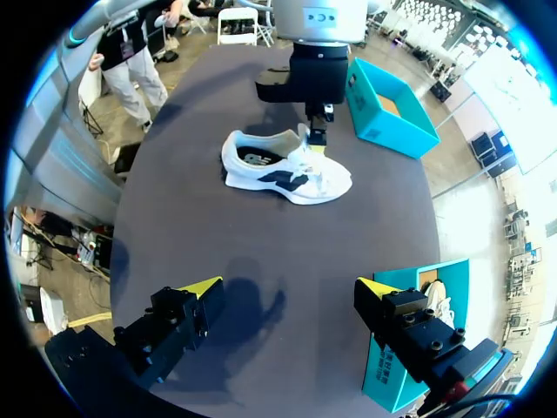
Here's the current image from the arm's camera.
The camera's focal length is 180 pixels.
The direct distance between the surface at <287, 333> and the surface at <285, 347> works out to 3 centimeters.
The direct distance between the surface at <223, 212> and the surface at <407, 91> works out to 90 centimeters.
The direct distance between the surface at <312, 169> and the surface at <280, 357> works out to 40 centimeters.
Seen from the camera, the surface at <339, 204> lies at a depth of 44 centimeters.
The z-distance from the camera to the surface at <312, 169> is 35 centimeters.
The distance between the lens and the surface at <223, 212> is 37 centimeters.
Of the surface at <407, 91> and the surface at <287, 333>, the more remote from the camera is the surface at <407, 91>.
